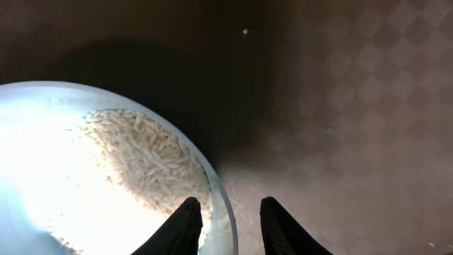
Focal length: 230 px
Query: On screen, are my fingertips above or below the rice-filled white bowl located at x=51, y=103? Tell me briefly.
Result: In the image, the fingertips are below the rice-filled white bowl located at x=51, y=103.
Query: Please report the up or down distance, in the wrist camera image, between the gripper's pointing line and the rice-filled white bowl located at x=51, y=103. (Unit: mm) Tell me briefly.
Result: Looks like 40 millimeters up.
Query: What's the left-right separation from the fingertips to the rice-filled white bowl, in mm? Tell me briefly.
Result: Best guess: 73 millimeters left.
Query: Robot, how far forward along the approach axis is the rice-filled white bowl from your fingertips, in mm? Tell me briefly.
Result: I'd say 19 millimeters.
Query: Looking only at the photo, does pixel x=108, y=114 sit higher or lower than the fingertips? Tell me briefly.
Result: Pixel x=108, y=114 is higher in the photo.
